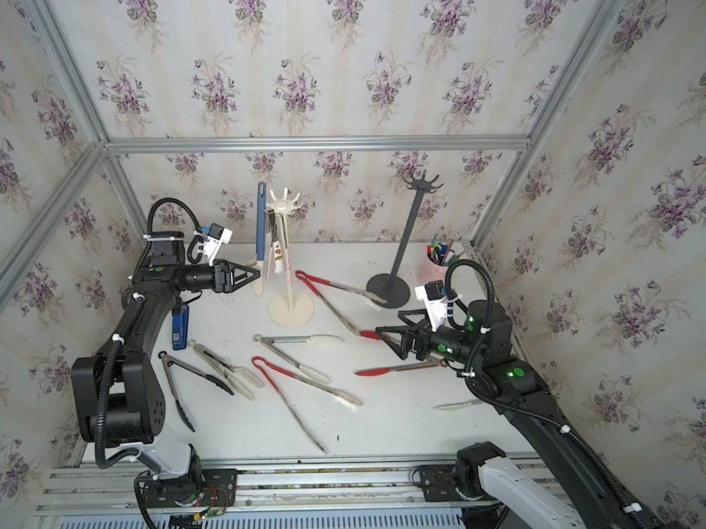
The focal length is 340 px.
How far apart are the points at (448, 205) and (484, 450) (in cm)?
78.3
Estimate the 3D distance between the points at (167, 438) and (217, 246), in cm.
37.8
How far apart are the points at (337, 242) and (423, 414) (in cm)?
64.4
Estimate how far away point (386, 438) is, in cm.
81.6
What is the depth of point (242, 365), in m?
0.939
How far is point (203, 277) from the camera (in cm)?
72.2
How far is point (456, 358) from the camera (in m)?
0.632
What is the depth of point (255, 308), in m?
1.061
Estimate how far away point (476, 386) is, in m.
0.571
